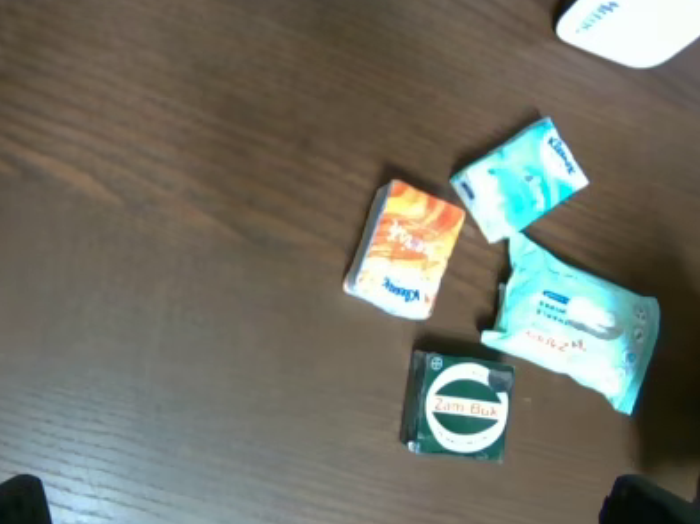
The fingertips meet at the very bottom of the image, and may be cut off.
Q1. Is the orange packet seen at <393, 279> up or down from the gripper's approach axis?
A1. down

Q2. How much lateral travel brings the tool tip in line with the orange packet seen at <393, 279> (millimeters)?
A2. right 44 millimeters

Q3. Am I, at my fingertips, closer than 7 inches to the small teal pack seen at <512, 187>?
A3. no

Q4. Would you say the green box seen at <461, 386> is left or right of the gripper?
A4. right

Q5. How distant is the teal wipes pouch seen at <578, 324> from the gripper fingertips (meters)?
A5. 0.322 meters

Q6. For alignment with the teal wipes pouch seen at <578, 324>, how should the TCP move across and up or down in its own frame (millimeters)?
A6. right 165 millimeters; down 102 millimeters

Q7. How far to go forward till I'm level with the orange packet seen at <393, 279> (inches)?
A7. 9.8 inches

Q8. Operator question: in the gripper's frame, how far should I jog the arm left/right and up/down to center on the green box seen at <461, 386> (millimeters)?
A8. right 87 millimeters; down 131 millimeters

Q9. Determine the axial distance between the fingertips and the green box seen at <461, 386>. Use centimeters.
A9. 23.0 centimeters

